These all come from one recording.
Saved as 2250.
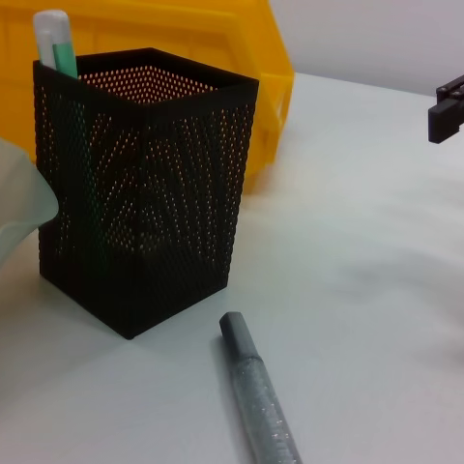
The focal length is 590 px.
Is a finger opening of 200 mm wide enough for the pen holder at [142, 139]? Yep
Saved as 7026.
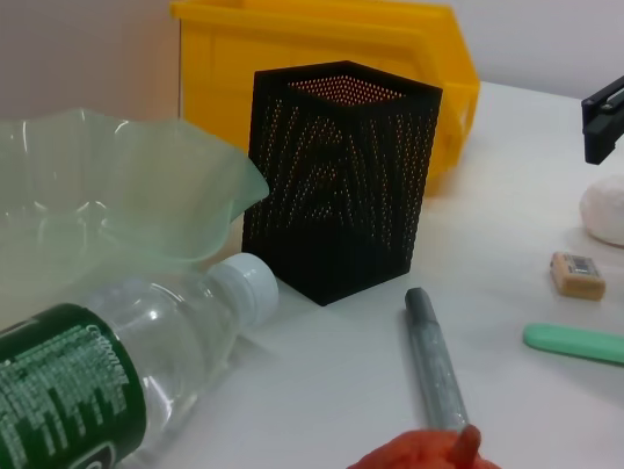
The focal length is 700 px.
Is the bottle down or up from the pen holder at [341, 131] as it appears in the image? Down
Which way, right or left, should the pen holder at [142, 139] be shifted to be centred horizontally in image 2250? Right
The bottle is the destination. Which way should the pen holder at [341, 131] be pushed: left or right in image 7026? Left
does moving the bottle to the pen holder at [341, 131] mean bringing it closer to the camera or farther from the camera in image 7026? Farther
